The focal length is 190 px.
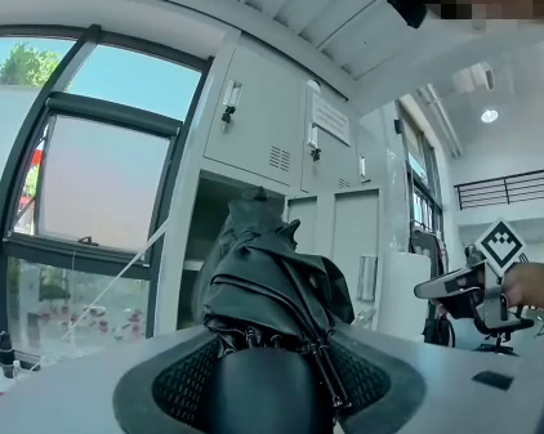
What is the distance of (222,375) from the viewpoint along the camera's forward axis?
0.213 ft

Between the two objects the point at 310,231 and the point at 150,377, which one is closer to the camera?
the point at 150,377

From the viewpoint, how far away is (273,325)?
78 millimetres

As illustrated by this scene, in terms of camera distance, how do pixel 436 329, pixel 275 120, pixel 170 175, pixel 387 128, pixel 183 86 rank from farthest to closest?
pixel 387 128, pixel 436 329, pixel 183 86, pixel 170 175, pixel 275 120

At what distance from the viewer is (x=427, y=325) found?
146.6 centimetres

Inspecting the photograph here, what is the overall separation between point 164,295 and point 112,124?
4.135ft

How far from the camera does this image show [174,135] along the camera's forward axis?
1136mm

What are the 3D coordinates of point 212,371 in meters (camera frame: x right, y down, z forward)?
(-0.026, 0.068, 0.069)

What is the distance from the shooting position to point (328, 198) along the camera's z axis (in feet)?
1.549

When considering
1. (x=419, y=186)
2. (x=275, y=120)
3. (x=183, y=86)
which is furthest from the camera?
(x=419, y=186)

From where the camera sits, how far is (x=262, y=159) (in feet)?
1.747

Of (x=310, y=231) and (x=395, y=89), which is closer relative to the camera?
(x=310, y=231)

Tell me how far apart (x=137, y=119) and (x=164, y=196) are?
1.745 feet

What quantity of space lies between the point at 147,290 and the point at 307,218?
1092mm

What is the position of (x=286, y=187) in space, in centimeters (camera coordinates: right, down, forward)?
(4.3, -8.7, 56.5)

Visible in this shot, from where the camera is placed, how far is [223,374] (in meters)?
0.065

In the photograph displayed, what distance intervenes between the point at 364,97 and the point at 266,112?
1662mm

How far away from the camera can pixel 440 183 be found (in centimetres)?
458.6

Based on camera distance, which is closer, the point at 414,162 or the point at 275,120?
the point at 275,120

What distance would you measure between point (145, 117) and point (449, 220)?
21.106 ft

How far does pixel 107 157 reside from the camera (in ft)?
3.203

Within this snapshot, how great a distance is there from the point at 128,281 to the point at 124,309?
0.207 metres

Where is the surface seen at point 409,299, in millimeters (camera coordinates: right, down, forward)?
(748, 437, 876)
